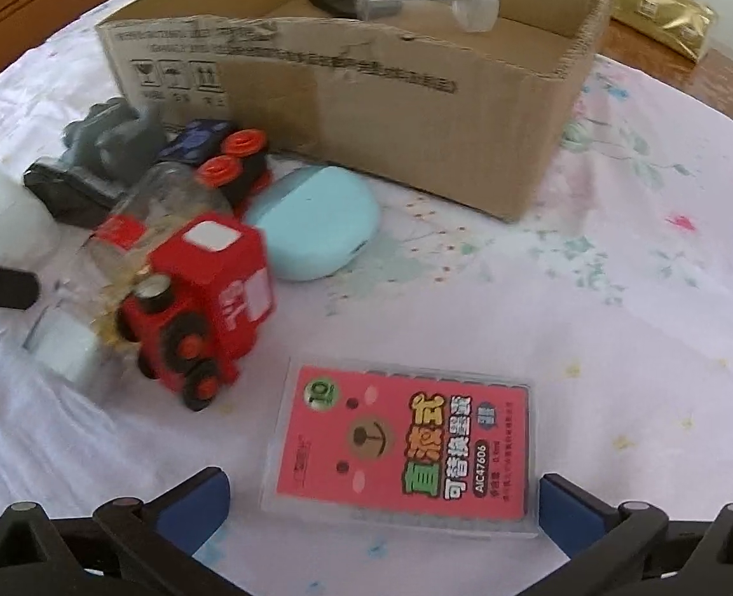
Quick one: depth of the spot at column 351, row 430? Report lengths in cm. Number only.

14.5

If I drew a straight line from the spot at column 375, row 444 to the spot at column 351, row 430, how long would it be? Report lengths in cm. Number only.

0.9

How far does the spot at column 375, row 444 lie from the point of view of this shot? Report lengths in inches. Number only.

5.6

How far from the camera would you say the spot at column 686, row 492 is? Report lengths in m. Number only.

0.135

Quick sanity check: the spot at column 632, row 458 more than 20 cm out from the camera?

No

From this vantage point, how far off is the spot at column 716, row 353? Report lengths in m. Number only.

0.168

